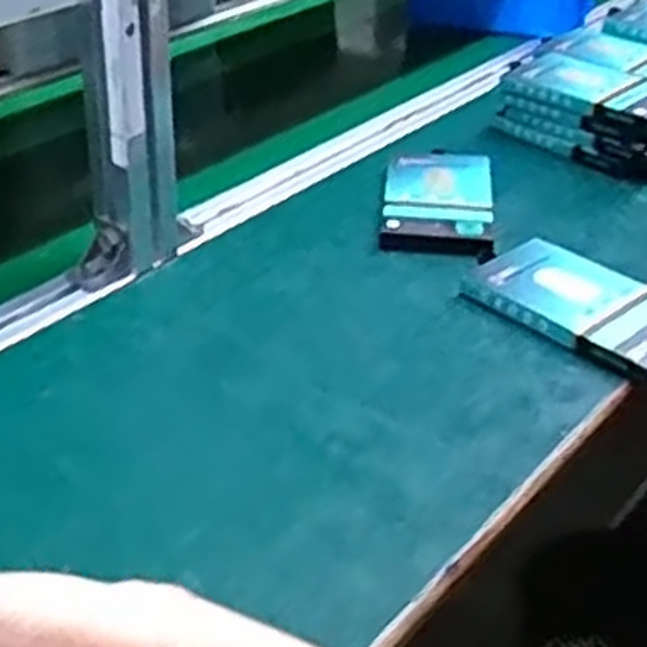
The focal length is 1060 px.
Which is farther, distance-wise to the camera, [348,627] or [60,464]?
[60,464]

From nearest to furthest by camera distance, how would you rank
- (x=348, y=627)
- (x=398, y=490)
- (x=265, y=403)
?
(x=348, y=627), (x=398, y=490), (x=265, y=403)

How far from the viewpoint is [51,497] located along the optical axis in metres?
0.535

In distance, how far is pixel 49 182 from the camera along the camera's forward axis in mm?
1140

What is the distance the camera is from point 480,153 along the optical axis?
86.0 centimetres

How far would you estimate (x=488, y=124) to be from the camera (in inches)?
35.07

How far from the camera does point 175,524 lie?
0.522m

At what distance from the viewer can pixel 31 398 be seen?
23.92 inches

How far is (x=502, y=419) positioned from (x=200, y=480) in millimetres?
171

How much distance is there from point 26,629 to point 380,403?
393 millimetres

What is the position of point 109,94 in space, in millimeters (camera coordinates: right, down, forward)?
(-133, -143, 643)

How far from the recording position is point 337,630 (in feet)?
1.581

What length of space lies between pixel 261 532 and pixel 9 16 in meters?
0.332

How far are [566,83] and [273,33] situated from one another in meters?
0.712

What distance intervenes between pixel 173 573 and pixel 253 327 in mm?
214

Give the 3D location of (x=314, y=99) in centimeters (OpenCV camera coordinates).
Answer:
(-1.4, -33.8, 157.2)

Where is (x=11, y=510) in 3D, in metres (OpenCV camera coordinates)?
(-0.155, 0.092, 0.524)

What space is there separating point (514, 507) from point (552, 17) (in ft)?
2.406

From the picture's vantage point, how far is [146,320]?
687mm

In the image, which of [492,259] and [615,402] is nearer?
[615,402]

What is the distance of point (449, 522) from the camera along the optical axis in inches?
21.02

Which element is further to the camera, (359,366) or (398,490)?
(359,366)

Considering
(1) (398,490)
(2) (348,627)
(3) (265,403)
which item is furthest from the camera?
(3) (265,403)
